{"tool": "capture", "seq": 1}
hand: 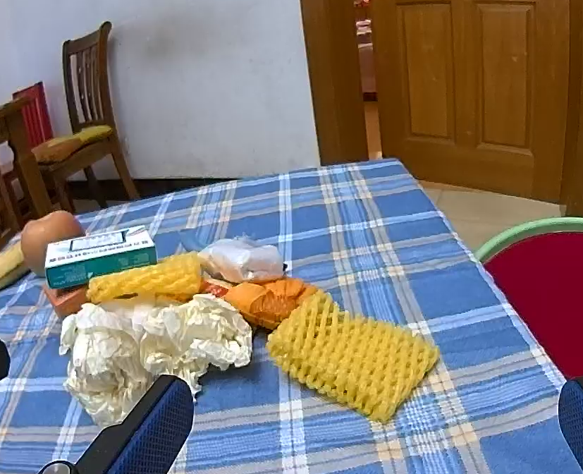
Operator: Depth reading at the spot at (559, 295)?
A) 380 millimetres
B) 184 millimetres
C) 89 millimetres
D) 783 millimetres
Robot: A) 380 millimetres
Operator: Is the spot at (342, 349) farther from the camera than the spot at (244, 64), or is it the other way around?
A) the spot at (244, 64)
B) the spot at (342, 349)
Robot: A) the spot at (244, 64)
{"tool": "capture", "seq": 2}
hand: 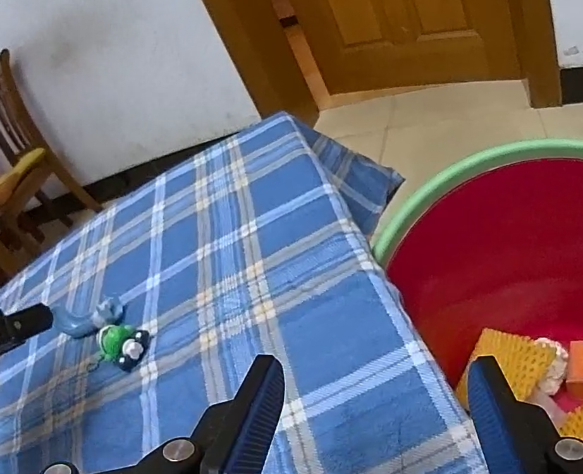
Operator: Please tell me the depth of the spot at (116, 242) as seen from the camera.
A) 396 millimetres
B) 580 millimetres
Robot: A) 396 millimetres
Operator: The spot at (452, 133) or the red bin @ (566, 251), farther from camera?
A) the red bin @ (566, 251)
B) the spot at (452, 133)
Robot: B) the spot at (452, 133)
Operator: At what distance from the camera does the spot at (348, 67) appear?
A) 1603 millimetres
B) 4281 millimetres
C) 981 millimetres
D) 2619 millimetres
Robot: A) 1603 millimetres
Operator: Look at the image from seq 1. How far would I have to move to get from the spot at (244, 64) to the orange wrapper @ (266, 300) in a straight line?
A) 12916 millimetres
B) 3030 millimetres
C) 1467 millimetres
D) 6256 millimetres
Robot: C) 1467 millimetres
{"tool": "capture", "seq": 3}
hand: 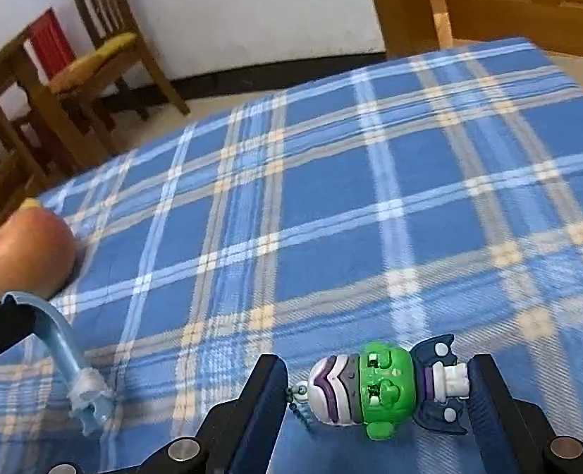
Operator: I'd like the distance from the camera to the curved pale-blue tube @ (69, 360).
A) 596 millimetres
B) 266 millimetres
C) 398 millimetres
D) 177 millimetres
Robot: D) 177 millimetres
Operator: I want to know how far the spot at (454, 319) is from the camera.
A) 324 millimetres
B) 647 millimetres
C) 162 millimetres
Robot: C) 162 millimetres
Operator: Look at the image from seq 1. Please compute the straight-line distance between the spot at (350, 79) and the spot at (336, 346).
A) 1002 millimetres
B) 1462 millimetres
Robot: B) 1462 millimetres
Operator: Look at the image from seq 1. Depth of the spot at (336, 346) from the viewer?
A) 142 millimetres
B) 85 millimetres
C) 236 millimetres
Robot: C) 236 millimetres
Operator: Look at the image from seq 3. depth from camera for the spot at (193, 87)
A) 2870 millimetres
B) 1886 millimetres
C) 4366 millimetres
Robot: B) 1886 millimetres
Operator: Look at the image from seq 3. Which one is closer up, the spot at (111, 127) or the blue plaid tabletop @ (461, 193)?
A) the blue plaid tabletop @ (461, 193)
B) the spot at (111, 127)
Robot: A) the blue plaid tabletop @ (461, 193)
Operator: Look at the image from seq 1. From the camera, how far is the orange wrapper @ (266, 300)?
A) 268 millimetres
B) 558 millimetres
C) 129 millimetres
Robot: A) 268 millimetres
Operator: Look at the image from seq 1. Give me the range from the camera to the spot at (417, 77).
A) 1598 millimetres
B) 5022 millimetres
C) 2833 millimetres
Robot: A) 1598 millimetres
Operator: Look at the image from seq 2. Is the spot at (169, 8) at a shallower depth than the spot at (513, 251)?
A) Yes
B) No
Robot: B) No
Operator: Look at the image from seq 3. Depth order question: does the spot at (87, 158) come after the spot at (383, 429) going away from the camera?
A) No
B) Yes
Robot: B) Yes
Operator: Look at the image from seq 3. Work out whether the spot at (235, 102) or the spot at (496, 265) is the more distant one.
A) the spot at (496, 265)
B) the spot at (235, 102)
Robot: B) the spot at (235, 102)
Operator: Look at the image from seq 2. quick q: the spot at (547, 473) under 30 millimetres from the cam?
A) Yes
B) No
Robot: B) No
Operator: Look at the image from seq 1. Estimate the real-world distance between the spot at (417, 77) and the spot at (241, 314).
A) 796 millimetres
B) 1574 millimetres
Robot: B) 1574 millimetres
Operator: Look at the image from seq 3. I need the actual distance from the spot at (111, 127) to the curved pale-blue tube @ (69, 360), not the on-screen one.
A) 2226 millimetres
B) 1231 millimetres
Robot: A) 2226 millimetres
